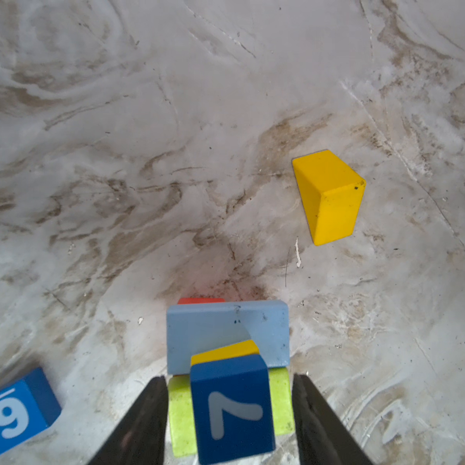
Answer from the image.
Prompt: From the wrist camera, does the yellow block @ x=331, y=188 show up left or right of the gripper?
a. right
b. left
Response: a.

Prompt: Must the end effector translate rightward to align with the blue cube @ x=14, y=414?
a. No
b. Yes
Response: a.

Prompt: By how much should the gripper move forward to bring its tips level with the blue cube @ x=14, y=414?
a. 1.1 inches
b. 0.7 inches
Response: a.

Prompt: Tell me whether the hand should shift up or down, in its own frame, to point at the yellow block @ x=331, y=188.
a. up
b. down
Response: a.

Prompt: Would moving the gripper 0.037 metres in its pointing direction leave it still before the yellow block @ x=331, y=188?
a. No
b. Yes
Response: b.

